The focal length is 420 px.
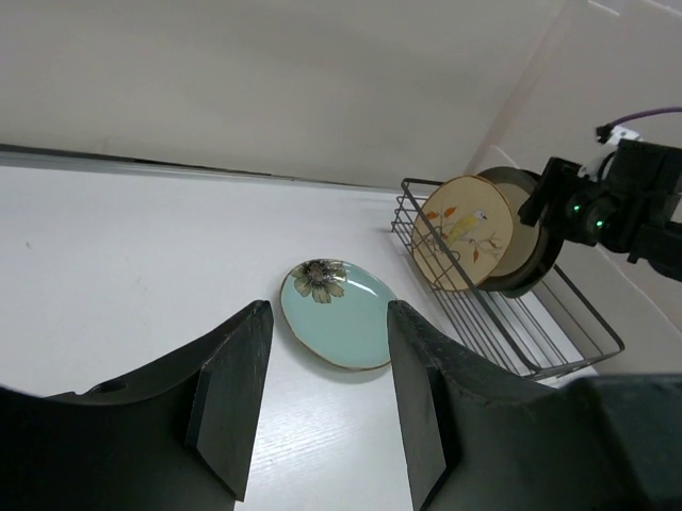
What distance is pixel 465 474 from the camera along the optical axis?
63 millimetres

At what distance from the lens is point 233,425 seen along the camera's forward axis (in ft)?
0.33

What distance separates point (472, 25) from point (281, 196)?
1.539 ft

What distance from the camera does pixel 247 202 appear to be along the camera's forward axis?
713 millimetres

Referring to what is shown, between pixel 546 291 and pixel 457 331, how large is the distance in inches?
12.73

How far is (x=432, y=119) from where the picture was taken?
88.4 cm

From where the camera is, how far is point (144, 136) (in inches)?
25.99

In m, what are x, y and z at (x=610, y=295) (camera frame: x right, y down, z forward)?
(0.512, 0.065, 0.794)

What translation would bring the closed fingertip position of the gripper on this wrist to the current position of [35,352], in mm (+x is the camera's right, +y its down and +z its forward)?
(-299, 74, 259)

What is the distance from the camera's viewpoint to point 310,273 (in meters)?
0.63

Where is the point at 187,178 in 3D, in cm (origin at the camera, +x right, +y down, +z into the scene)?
(-26.3, -14.0, 69.5)

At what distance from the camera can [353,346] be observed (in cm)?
57.4

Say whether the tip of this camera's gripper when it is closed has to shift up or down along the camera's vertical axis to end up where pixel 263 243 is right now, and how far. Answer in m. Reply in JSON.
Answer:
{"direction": "up", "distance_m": 0.045}

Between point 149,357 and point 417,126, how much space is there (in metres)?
0.69

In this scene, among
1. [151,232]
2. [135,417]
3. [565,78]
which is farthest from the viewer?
[565,78]

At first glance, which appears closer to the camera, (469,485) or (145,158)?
(469,485)

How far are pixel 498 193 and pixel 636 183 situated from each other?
22.5 cm

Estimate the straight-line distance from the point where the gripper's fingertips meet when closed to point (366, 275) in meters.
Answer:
0.53

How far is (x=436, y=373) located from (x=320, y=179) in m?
0.82

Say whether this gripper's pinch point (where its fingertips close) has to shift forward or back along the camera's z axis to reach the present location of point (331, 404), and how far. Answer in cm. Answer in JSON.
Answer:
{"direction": "forward", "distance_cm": 35.8}

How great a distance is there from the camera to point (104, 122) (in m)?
0.62

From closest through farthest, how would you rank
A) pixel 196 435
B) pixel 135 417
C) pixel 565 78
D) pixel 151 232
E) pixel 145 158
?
pixel 135 417 → pixel 196 435 → pixel 151 232 → pixel 145 158 → pixel 565 78

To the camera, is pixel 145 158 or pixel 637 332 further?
pixel 637 332

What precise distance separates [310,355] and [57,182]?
42.9cm

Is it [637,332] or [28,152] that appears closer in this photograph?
[28,152]

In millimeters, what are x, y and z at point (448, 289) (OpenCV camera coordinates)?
(173, 45, 693)

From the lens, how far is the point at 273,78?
2.219 feet
